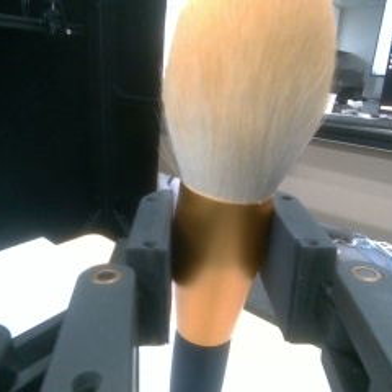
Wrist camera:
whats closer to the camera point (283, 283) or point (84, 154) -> point (283, 283)
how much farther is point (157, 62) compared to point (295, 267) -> 1.12m
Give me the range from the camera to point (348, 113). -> 1.53m
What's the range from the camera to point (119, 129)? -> 1.36m
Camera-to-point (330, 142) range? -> 1.34m
